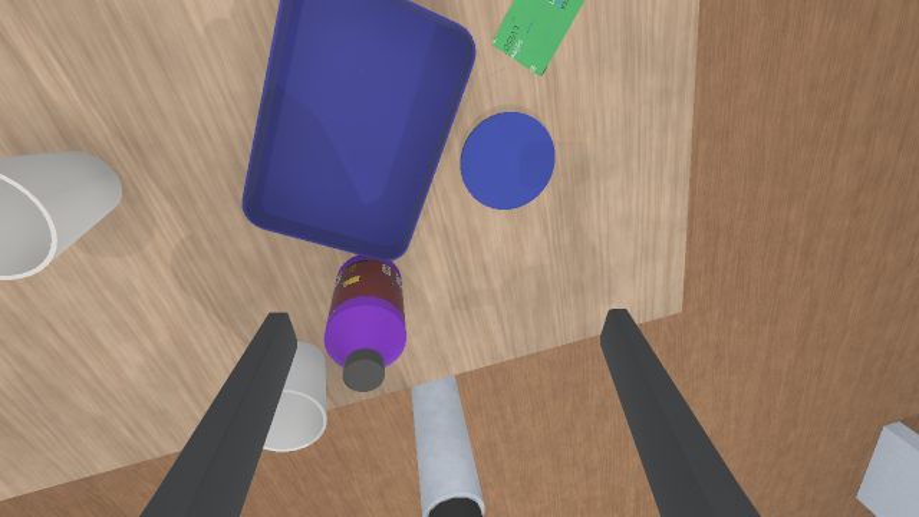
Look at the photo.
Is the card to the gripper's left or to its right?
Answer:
Right.
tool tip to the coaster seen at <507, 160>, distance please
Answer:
Approx. 29.8 cm.
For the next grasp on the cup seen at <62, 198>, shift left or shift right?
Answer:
Left.
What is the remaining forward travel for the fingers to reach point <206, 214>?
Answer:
Approx. 24.0 cm.
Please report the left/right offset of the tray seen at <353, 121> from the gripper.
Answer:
Left 8.3 cm.
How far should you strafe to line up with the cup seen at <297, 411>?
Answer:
Left 16.2 cm.
